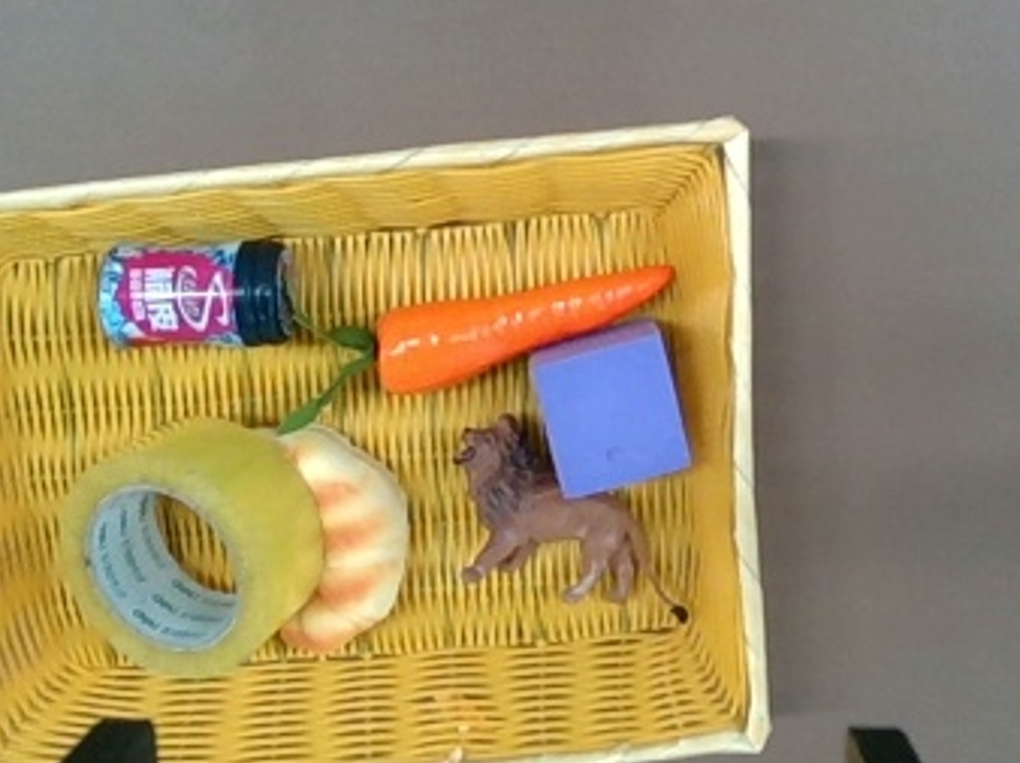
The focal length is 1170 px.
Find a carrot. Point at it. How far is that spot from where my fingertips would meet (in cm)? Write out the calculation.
Where the fingertips would meet: pixel (513, 755), depth ≈ 16.4 cm
Carrot: pixel (439, 342), depth ≈ 53.1 cm
Forward = object depth - fingertip depth = 53.1 - 16.4 = 36.7 cm
Right of the fingertips ≈ -5.8 cm
Down from the fingertips ≈ -5.4 cm
Total distance = sqrt(forward^2 + right^2 + down^2) = sqrt(36.7^2 + (-5.8)^2 + (-5.4)^2) = 37.5 cm
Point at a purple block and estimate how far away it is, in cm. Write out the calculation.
Position in the image: (605, 387)
Edges: (591, 334), (630, 483)
Size in the image = sqrt((630 - 591)^2 + (483 - 334)^2) = 154 px
Physical size ≈ 6.8 cm
Distance = focal length * physical size / size in the image = 1170 * 6.8 / 154 = 51.7 cm
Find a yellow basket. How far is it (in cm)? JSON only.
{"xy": [1, 393], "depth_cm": 56.5}
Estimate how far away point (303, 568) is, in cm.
53.4
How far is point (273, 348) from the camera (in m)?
0.566
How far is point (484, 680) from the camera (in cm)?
57.6
